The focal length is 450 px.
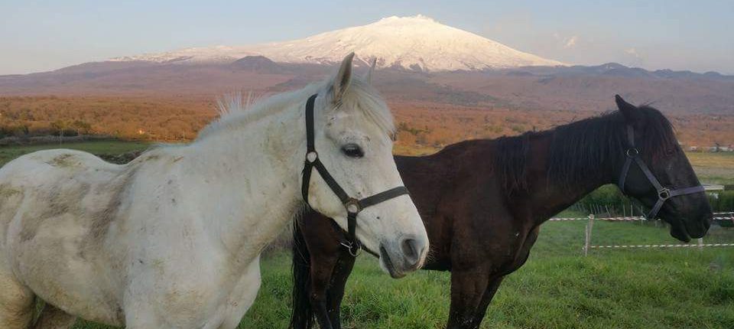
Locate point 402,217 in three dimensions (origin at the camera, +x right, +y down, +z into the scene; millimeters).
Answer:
(135, 201, 1715)

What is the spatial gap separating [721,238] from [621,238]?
304 centimetres

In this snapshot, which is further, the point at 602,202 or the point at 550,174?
the point at 602,202

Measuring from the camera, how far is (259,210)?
193 cm

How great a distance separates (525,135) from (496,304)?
2.23 m

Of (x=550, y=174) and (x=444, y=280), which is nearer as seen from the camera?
(x=550, y=174)

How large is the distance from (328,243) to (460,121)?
207 feet

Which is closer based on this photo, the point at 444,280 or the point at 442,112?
the point at 444,280

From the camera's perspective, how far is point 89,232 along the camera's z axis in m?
2.01

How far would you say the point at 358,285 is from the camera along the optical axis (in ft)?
17.7

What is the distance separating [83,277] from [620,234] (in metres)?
19.8

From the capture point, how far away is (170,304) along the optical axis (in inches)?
70.2

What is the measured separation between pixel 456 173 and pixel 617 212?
23.1 m

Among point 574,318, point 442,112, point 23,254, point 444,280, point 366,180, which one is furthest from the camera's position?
point 442,112

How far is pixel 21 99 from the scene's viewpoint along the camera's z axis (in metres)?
41.1

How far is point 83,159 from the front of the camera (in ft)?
8.12

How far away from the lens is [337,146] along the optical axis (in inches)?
71.6

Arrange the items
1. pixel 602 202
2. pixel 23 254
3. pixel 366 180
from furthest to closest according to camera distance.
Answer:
pixel 602 202 → pixel 23 254 → pixel 366 180

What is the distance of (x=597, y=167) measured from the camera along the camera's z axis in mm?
3471

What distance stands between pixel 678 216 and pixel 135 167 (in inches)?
140

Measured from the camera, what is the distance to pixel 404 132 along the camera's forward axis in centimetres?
4425

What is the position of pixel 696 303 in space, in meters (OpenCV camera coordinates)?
(4.01, 1.68, 5.50)

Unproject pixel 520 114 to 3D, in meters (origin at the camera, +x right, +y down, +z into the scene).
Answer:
(26.73, -8.73, 79.00)
